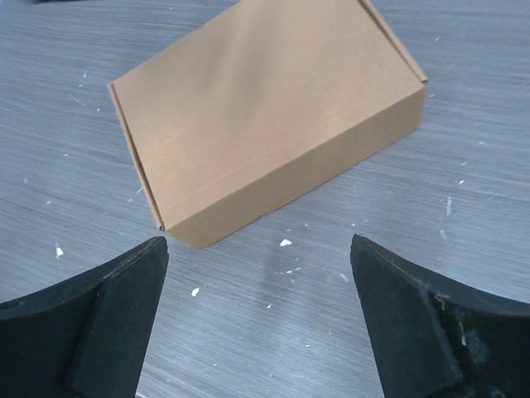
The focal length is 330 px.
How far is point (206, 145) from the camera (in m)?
0.298
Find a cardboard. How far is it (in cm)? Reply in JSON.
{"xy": [275, 97], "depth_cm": 29.1}
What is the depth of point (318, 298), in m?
0.303
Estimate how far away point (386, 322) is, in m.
0.108
